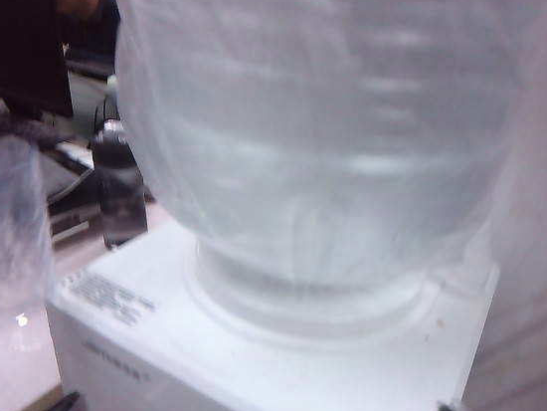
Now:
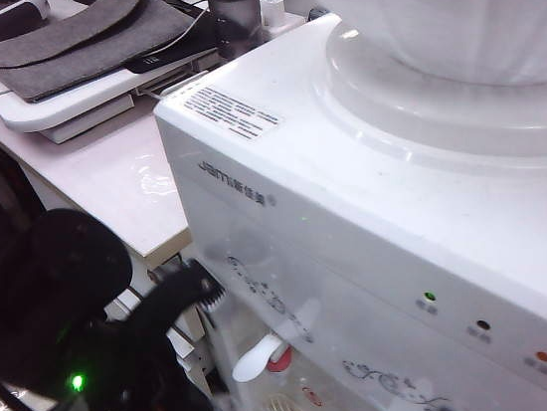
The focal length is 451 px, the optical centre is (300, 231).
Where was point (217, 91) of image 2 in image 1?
[103, 280]
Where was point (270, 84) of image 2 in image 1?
[149, 272]
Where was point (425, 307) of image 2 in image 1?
out of view
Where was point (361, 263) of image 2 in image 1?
out of view
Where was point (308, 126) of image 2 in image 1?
[179, 313]
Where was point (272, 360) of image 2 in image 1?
out of view
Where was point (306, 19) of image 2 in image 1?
hidden
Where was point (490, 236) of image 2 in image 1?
[307, 404]
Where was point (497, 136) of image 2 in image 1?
[313, 325]
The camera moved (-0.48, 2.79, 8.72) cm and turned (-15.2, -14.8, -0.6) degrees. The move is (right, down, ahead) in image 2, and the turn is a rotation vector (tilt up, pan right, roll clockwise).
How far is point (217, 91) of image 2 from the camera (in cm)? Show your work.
In image 1: (103, 280)
Lens distortion: small
With the camera's turn undone = (103, 280) rotated by (15.2, 14.8, 0.6) degrees = (230, 158)
Shift in y = 158 − 91 = 67 px
Pixels from centre = 158 − 231 = -73 px
Depth = (focal length × move down − pixels from centre × move ahead) ÷ shift = (451 × 2.79 − (-73) × 8.72) ÷ 67 = (1258.29 − (-636.56)) ÷ 67 = 1894.85 ÷ 67 = 28.3 cm
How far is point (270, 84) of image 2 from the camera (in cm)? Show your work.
In image 1: (149, 272)
Lens distortion: small
With the camera's turn undone = (149, 272) rotated by (15.2, 14.8, 0.6) degrees = (271, 151)
Shift in y = 151 − 84 = 67 px
Pixels from centre = 151 − 231 = -80 px
Depth = (focal length × move down − pixels from centre × move ahead) ÷ shift = (451 × 2.79 − (-80) × 8.72) ÷ 67 = (1258.29 − (-697.6)) ÷ 67 = 1955.89 ÷ 67 = 29.2 cm
